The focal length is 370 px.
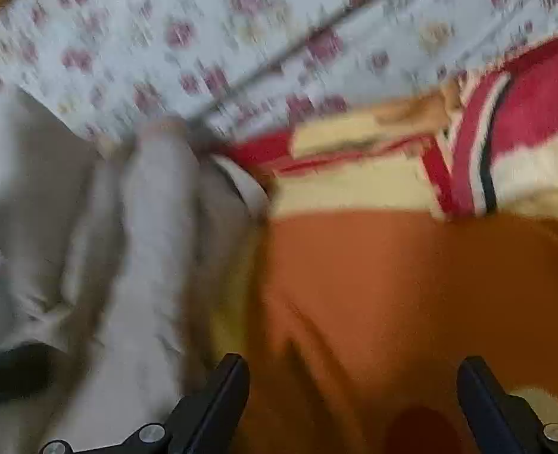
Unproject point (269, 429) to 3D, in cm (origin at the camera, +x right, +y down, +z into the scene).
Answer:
(-0.6, 7.3, 11.9)

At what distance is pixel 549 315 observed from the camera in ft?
0.35

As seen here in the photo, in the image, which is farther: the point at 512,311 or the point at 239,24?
the point at 239,24

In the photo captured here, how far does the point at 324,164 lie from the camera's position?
0.24 meters

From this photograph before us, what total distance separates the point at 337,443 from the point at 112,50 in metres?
0.35

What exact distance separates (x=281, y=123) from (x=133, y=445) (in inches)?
9.81

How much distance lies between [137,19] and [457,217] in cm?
30.9

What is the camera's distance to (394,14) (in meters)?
0.22

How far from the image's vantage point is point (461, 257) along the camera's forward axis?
14.5 cm

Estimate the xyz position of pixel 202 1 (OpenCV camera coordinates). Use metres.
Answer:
(-0.071, -0.184, 0.256)

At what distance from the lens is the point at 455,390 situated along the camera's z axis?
0.11 meters

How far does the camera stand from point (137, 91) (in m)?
0.29

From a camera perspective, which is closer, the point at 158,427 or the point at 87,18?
the point at 158,427

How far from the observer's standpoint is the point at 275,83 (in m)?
0.26

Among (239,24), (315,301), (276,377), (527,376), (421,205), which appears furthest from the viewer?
(239,24)

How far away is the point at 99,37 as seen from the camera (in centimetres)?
29.2

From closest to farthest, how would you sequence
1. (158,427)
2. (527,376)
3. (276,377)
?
(158,427) < (527,376) < (276,377)

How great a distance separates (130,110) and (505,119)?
0.29 metres

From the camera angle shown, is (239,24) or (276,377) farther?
(239,24)

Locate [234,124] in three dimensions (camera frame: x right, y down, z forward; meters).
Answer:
(-0.037, -0.082, 0.285)

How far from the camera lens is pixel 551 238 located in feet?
0.43

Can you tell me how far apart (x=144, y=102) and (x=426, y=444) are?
309 millimetres

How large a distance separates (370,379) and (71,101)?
356 mm
